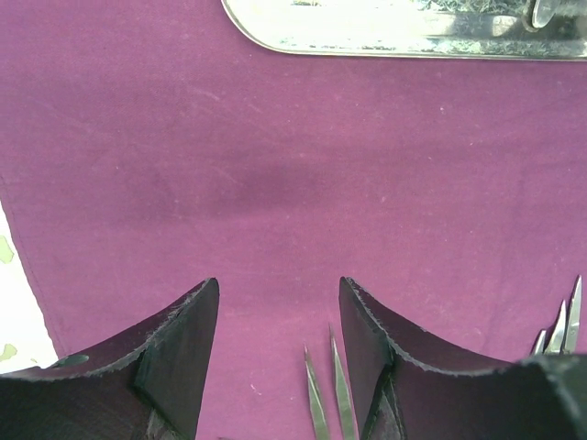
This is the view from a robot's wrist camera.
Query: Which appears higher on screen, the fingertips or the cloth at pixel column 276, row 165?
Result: The cloth at pixel column 276, row 165.
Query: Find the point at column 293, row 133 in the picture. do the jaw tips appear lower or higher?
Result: Lower.
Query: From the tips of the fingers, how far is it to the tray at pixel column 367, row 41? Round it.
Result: 13 cm.
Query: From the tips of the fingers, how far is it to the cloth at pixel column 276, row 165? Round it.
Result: 8 cm.
